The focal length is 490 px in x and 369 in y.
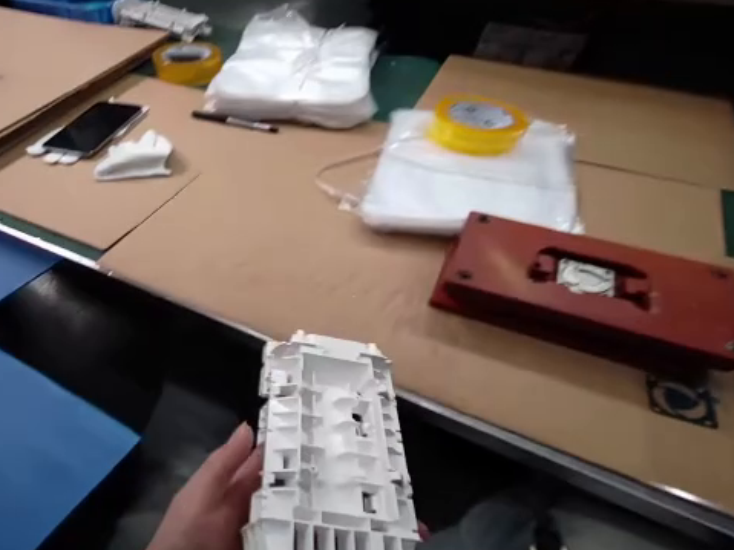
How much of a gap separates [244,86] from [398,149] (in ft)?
0.75

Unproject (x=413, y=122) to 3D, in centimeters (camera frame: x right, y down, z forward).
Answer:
(6.5, -27.7, 67.7)

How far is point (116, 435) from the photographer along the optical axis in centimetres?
37.4

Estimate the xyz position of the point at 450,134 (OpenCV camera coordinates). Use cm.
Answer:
(10.7, -24.0, 64.8)

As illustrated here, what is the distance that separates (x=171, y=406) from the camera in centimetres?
83.1

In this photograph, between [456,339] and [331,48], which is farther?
[331,48]

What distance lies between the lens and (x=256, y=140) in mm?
613

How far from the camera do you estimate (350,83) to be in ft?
2.07

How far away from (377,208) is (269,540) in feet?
1.30

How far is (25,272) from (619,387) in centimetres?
56.9

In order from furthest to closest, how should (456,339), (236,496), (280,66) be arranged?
(280,66) → (456,339) → (236,496)

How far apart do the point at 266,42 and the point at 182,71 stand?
148mm

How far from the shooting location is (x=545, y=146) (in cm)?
67.1

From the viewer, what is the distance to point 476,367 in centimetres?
46.2

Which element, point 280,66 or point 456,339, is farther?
point 280,66

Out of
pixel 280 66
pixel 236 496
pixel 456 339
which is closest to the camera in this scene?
pixel 236 496

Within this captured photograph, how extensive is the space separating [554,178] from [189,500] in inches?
22.23

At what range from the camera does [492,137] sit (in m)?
0.66

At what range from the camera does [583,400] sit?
46.3cm

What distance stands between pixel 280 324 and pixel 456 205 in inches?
10.44

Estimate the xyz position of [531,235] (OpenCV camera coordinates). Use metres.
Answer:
(0.142, -0.050, 0.491)

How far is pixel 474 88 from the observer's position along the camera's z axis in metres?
0.76
